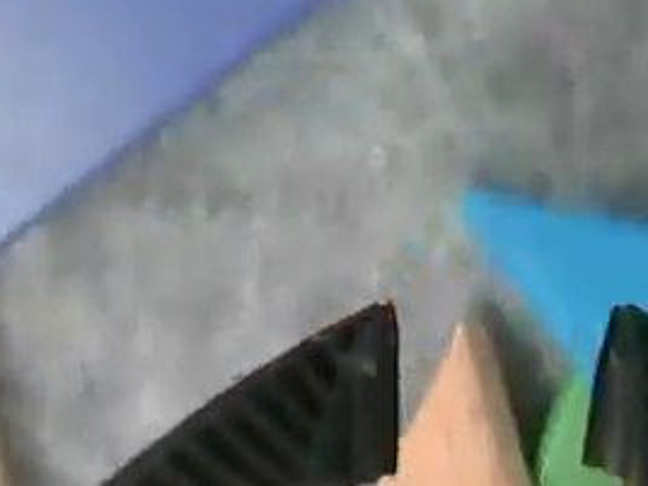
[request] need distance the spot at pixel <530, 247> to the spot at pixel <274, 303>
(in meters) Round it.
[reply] 0.04
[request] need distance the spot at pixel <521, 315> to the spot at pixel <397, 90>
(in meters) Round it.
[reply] 0.04
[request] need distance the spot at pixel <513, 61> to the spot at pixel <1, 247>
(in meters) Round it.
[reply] 0.07
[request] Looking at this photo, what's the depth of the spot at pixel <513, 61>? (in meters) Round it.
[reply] 0.14
